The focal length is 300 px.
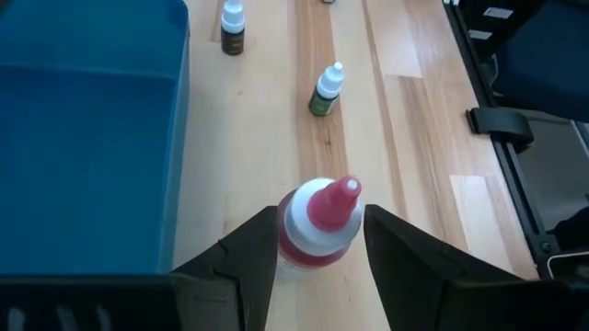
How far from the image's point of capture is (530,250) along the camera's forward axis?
0.230 meters

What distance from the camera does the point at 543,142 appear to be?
57.93 inches

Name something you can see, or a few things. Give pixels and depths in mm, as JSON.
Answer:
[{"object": "red bottle", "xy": [317, 225], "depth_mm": 103}]

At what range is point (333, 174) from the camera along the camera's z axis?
0.227 metres

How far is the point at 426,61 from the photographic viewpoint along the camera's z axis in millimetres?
303

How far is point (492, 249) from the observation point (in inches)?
8.86

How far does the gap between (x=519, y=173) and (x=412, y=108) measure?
10.9 centimetres

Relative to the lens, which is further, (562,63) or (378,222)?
(562,63)

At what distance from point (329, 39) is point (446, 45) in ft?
0.438

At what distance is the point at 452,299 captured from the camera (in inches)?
2.17

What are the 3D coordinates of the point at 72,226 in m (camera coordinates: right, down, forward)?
(-0.136, 0.035, 0.179)

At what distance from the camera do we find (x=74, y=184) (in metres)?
0.189

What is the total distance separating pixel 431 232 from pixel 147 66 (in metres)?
0.246

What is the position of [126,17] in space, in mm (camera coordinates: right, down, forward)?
(-108, -96, 188)

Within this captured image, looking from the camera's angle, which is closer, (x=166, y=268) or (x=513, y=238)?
(x=166, y=268)

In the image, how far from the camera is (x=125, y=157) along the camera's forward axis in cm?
20.3

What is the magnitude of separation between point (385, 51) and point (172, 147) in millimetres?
239

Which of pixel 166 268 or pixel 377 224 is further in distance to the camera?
pixel 166 268
